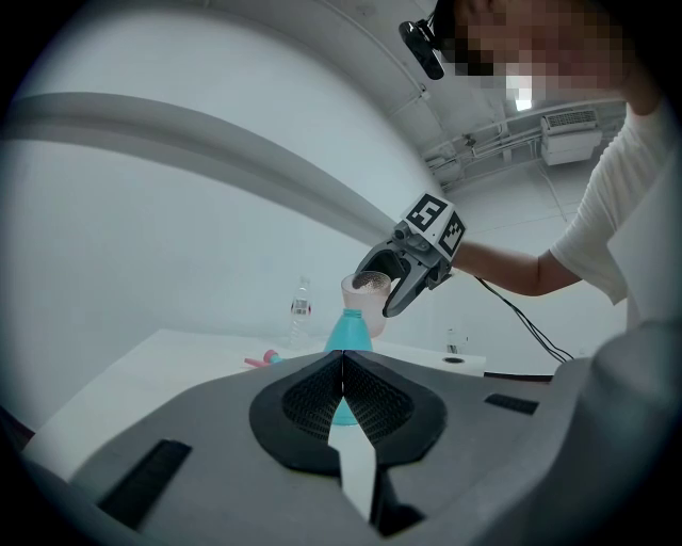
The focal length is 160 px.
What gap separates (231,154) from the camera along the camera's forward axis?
517 mm

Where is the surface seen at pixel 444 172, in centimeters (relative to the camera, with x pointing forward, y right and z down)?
(205.2, 162.8, -159.6)

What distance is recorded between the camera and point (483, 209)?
191.8 centimetres

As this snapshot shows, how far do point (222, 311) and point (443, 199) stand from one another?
0.677 metres

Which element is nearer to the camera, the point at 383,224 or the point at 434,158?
the point at 383,224

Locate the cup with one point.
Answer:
(368, 295)

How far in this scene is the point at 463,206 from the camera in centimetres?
216.7

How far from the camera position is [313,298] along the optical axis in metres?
0.737

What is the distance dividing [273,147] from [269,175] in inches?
5.61

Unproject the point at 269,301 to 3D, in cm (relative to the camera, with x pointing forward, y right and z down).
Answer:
(60.0, -28.8, 11.2)

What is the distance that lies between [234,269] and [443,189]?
10.462 ft

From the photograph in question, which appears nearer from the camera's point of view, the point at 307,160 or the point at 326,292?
the point at 307,160

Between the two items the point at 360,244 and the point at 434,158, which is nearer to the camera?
the point at 360,244

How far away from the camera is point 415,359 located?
1.359 feet

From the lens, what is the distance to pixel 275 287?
2.045ft

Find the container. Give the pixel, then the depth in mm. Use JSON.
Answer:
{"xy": [348, 331], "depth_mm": 189}

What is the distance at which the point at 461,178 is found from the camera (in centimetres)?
207.1

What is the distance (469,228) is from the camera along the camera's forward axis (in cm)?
206.3

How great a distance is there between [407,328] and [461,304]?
52.16 inches
